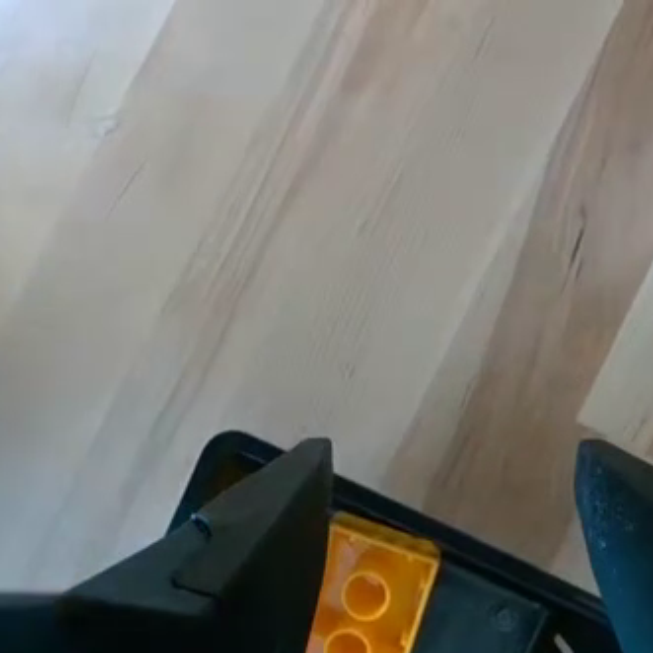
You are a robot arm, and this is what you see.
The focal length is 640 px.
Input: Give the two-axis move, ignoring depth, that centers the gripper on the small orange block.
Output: left 17 mm / down 54 mm
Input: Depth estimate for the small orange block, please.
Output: 171 mm
